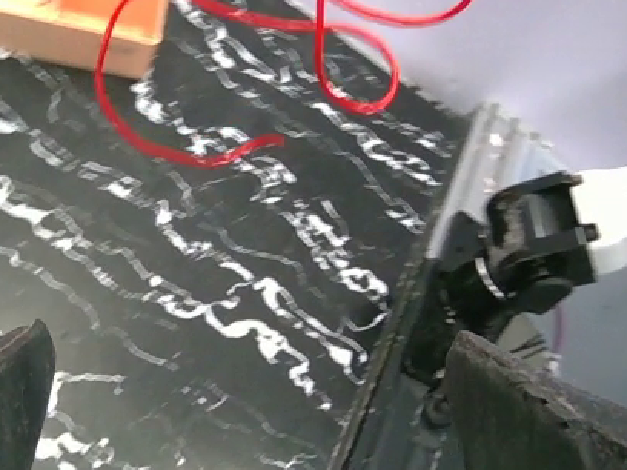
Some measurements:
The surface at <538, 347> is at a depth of 25 inches.
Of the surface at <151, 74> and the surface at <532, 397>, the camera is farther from the surface at <151, 74>.
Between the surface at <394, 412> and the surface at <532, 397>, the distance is 17 inches.
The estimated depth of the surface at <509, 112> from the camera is 31 inches.
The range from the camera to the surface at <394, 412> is 20 inches.
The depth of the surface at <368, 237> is 24 inches.
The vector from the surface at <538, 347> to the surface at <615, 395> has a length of 4 inches.
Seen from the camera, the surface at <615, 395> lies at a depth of 26 inches.
